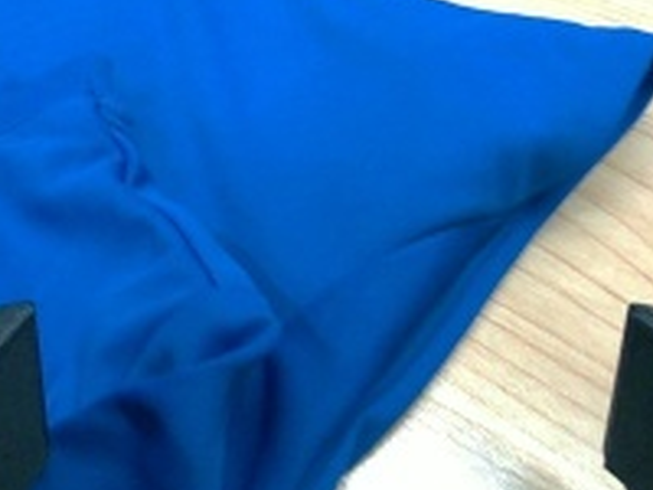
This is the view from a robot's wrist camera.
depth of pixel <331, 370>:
115mm
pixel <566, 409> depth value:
127mm
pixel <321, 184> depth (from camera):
150mm
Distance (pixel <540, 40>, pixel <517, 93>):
20mm
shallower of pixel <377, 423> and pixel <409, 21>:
pixel <377, 423>
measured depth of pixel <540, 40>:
173mm
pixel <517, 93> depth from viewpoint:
162mm
